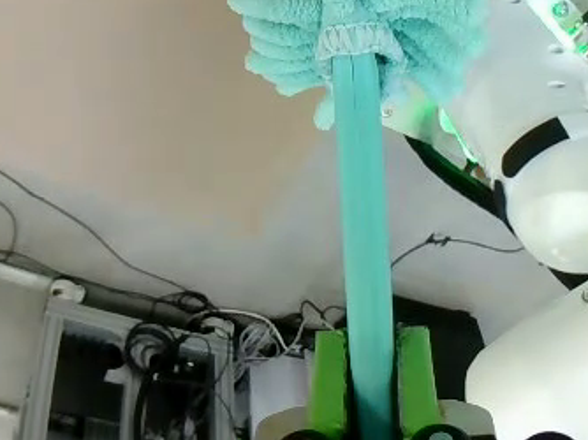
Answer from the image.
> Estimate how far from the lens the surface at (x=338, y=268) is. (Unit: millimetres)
around 1963 millimetres
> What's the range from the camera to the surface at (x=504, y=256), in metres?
around 2.006 metres
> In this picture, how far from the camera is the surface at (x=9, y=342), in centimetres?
around 210.9 centimetres
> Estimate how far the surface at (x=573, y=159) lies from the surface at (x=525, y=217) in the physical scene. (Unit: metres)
around 0.055 metres
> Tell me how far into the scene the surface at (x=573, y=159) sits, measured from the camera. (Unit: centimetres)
around 41.7 centimetres
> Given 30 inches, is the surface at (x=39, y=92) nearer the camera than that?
yes
